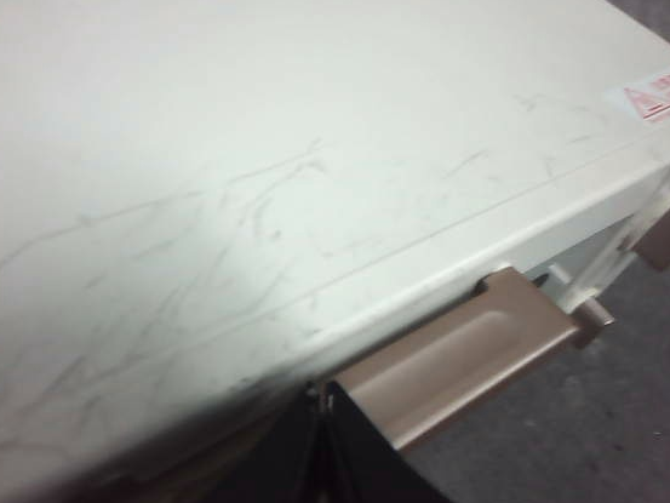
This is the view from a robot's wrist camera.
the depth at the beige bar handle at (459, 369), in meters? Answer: It's about 0.140 meters away.
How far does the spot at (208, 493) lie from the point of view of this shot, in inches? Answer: Approximately 3.1 inches.
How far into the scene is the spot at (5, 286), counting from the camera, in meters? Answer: 0.123 meters from the camera.
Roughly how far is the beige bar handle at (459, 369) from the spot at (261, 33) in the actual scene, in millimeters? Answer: That's roughly 137 millimeters.
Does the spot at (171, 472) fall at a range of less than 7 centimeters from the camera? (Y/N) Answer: N
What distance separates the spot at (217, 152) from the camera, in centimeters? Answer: Depth: 15.9 centimeters.
